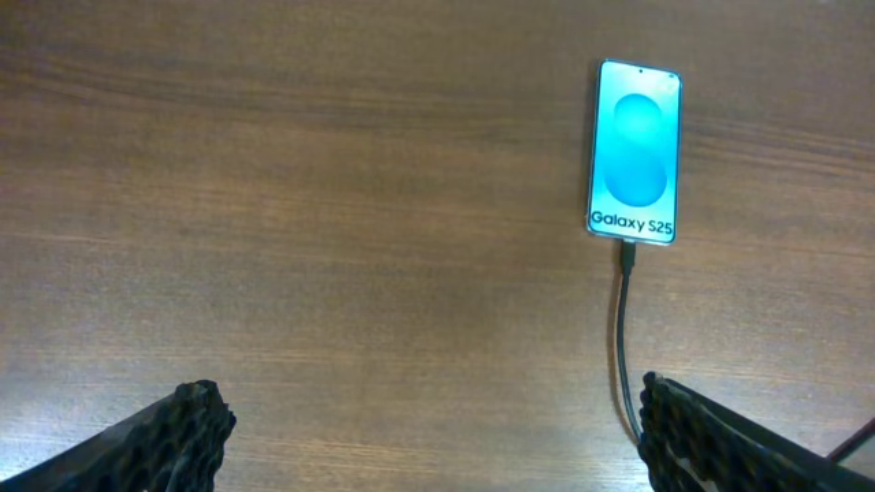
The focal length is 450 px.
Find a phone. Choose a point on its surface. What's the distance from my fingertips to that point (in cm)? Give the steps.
Where the fingertips would meet: at (434, 403), depth ≈ 9.5 cm
Phone: at (636, 138), depth ≈ 34.7 cm
Ahead = object depth − fingertip depth = 34.7 − 9.5 = 25.2 cm
Right of the fingertips ≈ 15.6 cm
Down from the fingertips ≈ -11.8 cm
Total distance = √(ahead² + right² + down²) = √(25.2² + 15.6² + (-11.8)²) = 31.9 cm
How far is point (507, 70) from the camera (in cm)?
35.2
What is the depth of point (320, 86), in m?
0.332
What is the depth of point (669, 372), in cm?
32.4
